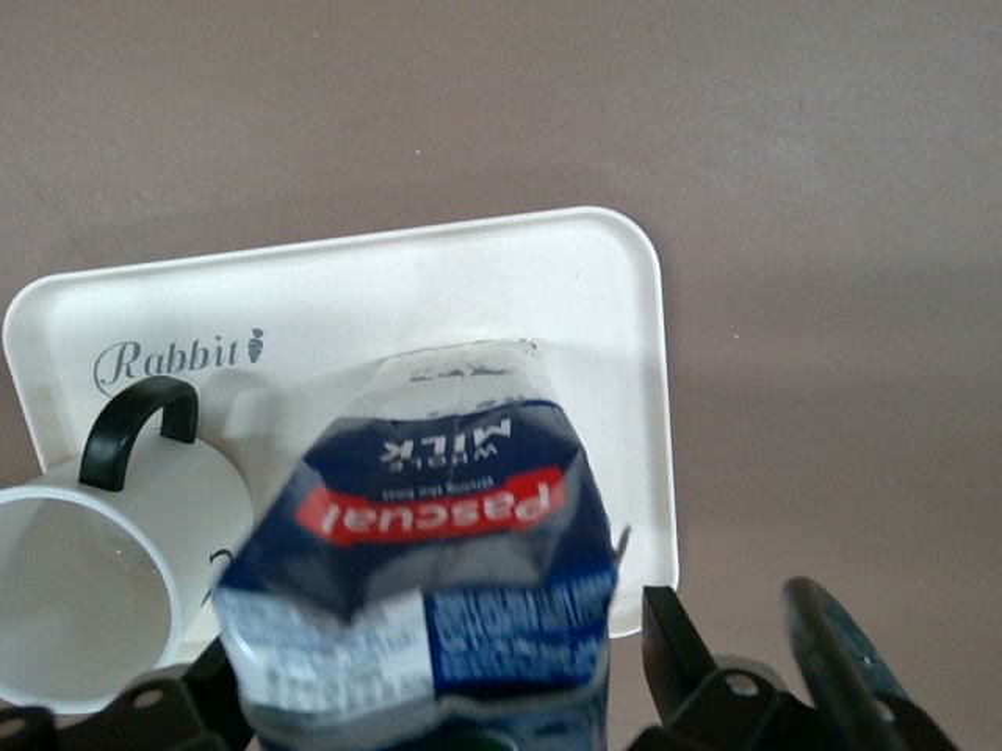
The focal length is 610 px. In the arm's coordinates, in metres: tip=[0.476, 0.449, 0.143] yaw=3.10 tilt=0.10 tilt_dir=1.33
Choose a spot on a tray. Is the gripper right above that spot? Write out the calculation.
Tray: at (276, 332)
Going straight down, the gripper lands at: (485, 436)
Error right in the picture ≈ -0.099 m
Error up in the picture ≈ 0.055 m
Picture right, in the arm's axes = (cos(yaw), sin(yaw)) = (cos(3.10), sin(3.10)) = (-0.999, 0.042)
Picture up, in the arm's axes = (-sin(yaw), cos(yaw)) = (-0.042, -0.999)
Move = error right × picture right + error up × picture up = -0.099 × (-0.999, 0.042) + 0.055 × (-0.042, -0.999) = (0.097, -0.059) m
Goal = tip + move = (0.476, 0.449) + (0.097, -0.059) = (0.573, 0.390) m
Length of the move = √(0.097² + (-0.059)²) = 0.114 m
Lined up (within 0.02 m)? 0.114 ≥ 0.02, so no
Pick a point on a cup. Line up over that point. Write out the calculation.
Cup: at (113, 562)
Going straight down, the gripper lands at: (485, 436)
Error right in the picture ≈ -0.185 m
Error up in the picture ≈ -0.056 m
Picture right, in the arm's axes = (cos(yaw), sin(yaw)) = (cos(3.10), sin(3.10)) = (-0.999, 0.042)
Picture up, in the arm's axes = (-sin(yaw), cos(yaw)) = (-0.042, -0.999)
Move = error right × picture right + error up × picture up = -0.185 × (-0.999, 0.042) + (-0.056) × (-0.042, -0.999) = (0.187, 0.048) m
Goal = tip + move = (0.476, 0.449) + (0.187, 0.048) = (0.663, 0.497) m
Length of the move = √(0.187² + 0.048²) = 0.193 m
Lined up already (within 0.02 m)? 0.193 ≥ 0.02, so no
